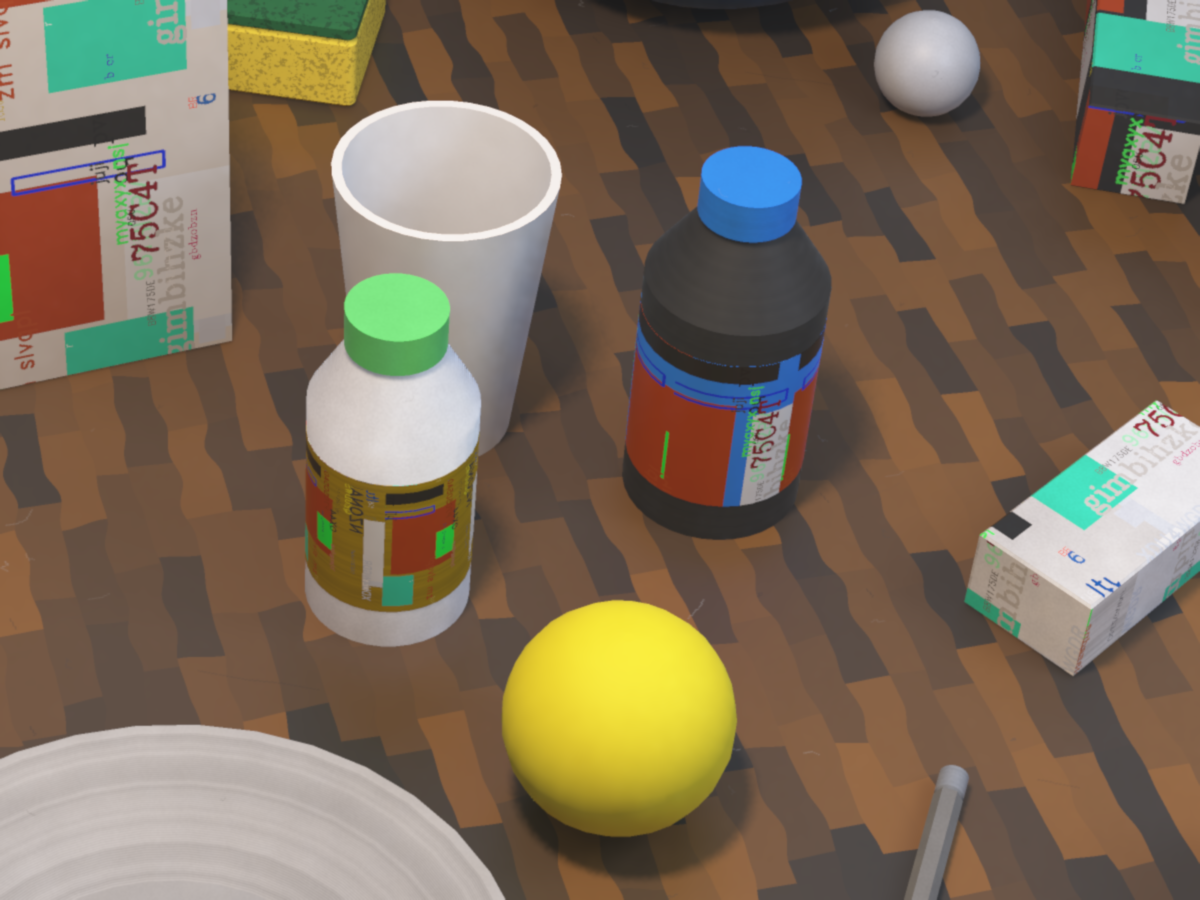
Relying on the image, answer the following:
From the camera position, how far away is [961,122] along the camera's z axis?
1107 mm

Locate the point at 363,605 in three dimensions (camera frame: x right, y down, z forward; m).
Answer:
(-0.071, 0.047, 0.874)

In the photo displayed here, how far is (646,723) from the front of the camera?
0.793 meters

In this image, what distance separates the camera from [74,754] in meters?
0.817

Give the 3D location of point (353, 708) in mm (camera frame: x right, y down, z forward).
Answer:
(-73, 77, 865)

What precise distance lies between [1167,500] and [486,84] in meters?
0.329

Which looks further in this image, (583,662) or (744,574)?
(744,574)

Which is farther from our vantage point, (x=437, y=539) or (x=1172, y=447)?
(x=1172, y=447)

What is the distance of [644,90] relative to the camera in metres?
1.107

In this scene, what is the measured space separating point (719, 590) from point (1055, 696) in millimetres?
109

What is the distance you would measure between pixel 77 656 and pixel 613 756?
180 millimetres

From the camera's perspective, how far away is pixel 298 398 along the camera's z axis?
96.4 cm

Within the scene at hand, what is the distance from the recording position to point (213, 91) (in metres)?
0.910

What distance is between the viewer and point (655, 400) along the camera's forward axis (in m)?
0.903

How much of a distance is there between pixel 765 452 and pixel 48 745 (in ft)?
0.788

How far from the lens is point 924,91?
1.084m

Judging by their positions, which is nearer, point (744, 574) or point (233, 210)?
point (744, 574)

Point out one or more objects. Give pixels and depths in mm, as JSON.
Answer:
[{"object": "ball", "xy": [927, 63], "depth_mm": 1079}, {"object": "box", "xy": [1096, 542], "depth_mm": 897}]
